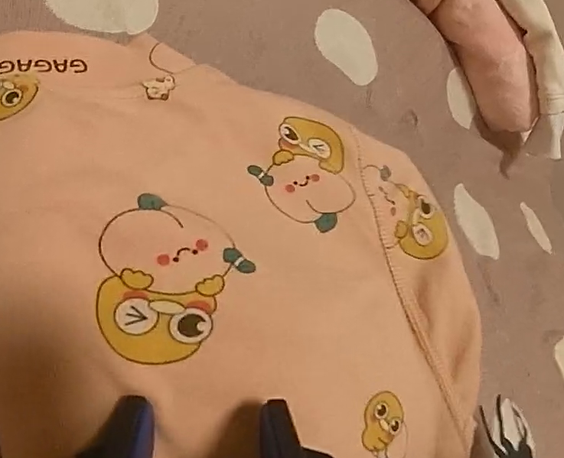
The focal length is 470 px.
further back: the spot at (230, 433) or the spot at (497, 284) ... the spot at (497, 284)
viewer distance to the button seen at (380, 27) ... not in the image
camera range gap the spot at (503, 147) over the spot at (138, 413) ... 43 cm
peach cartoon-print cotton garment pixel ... (211, 270)
